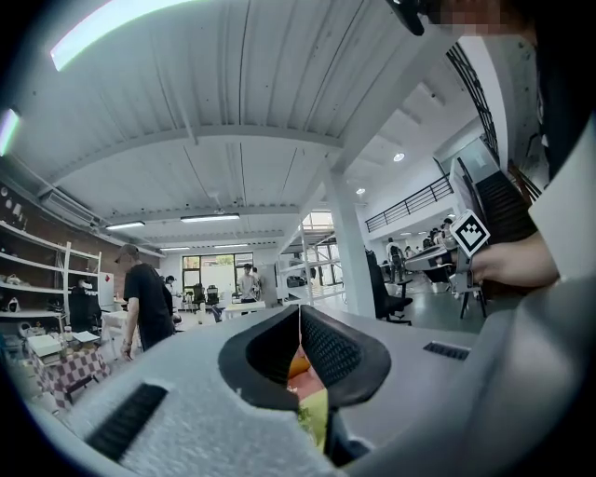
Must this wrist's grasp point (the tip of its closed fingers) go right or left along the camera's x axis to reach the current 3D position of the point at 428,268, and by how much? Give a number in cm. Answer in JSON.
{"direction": "right", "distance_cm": 26.9}

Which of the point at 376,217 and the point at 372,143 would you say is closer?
the point at 372,143

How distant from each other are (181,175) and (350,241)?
2629mm

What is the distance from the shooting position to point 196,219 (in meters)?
2.347

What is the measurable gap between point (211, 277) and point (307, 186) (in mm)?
4624

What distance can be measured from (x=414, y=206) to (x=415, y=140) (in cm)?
318.2

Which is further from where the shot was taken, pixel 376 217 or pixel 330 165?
pixel 376 217

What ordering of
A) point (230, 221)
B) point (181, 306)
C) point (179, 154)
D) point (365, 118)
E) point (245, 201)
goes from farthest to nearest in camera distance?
point (181, 306) > point (230, 221) > point (245, 201) > point (179, 154) > point (365, 118)

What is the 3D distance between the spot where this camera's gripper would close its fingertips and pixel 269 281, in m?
5.910

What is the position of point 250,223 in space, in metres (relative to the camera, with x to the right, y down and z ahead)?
(-1.393, -0.361, 3.997)

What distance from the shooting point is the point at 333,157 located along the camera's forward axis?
5.783 feet

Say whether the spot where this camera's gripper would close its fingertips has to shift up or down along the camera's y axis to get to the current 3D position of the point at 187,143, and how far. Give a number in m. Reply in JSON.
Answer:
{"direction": "up", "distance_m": 1.017}

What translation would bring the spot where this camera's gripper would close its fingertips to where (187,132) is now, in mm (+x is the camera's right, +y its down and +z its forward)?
(-1151, -1114, 922)

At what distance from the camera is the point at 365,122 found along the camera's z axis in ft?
3.849

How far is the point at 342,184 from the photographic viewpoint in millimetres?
1839

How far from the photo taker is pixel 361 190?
7.715 m

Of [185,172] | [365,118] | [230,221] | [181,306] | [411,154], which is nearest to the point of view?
[365,118]

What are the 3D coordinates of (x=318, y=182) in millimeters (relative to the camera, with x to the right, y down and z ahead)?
(323, -888, 2250)

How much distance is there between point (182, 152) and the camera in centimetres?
134.8

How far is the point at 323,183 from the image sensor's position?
2.048m

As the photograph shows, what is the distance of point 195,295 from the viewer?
4.469 meters

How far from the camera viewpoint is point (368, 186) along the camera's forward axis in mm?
7419

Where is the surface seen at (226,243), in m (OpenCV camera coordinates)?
(-2.552, 0.292, 4.693)

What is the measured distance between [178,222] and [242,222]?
177.8 centimetres

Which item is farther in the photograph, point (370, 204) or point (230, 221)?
point (370, 204)

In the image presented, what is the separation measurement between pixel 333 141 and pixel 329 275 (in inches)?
219.64

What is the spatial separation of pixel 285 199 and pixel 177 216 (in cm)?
244.1
